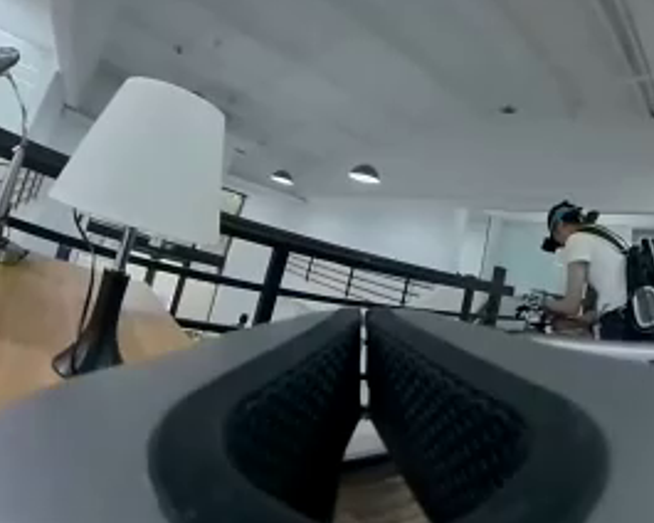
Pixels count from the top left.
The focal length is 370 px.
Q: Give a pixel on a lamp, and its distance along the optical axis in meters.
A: (141, 161), 0.4 meters
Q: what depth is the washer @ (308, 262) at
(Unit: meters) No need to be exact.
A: not in this picture
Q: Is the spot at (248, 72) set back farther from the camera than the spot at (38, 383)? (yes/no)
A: yes
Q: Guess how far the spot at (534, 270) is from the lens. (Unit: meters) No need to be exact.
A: 5.9 meters
